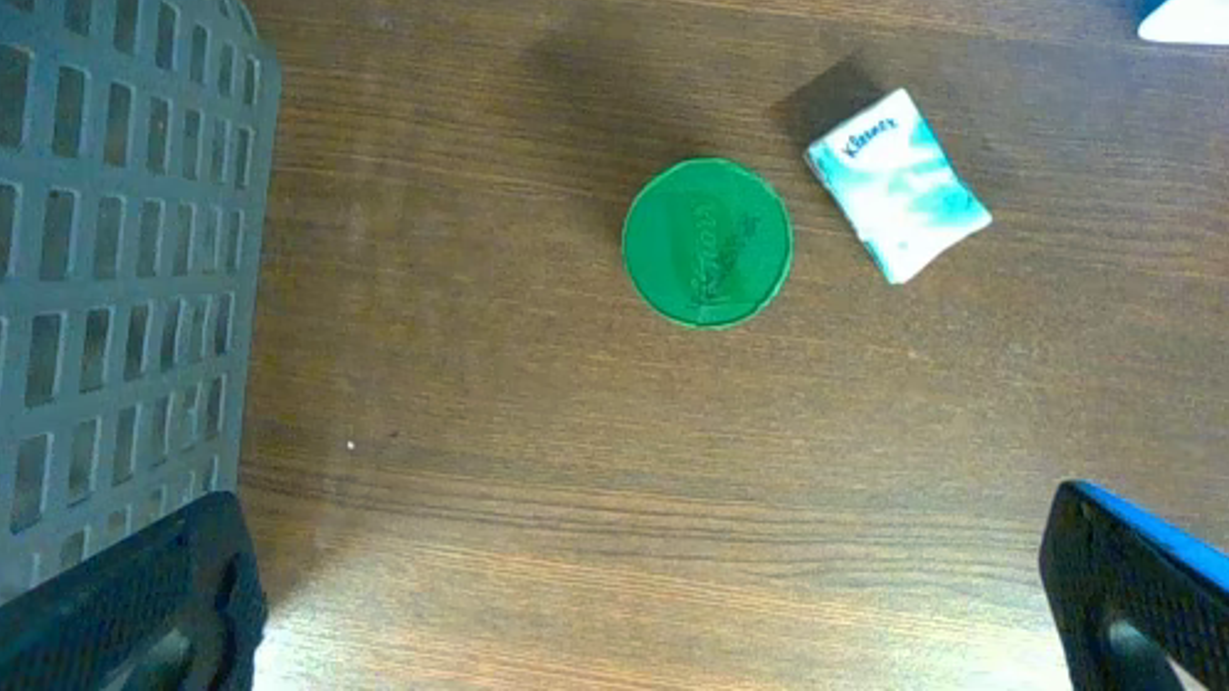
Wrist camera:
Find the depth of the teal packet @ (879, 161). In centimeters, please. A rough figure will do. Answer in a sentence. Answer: The estimated depth of the teal packet @ (879, 161) from the camera is 36 cm.
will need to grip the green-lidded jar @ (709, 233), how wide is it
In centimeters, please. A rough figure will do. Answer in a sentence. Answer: The width across the green-lidded jar @ (709, 233) works out to 6 cm.
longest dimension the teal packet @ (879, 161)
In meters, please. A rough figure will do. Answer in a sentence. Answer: The physical length of the teal packet @ (879, 161) comes to roughly 0.07 m.
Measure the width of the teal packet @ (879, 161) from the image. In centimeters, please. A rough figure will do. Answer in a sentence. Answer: A grasp on the teal packet @ (879, 161) requires a jaw opening of about 5 cm.
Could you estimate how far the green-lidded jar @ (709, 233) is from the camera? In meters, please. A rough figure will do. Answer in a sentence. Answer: The depth of the green-lidded jar @ (709, 233) is 0.31 m.
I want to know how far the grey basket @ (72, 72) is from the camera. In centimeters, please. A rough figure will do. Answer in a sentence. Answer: Along the camera's viewing axis, the grey basket @ (72, 72) is 24 cm out.
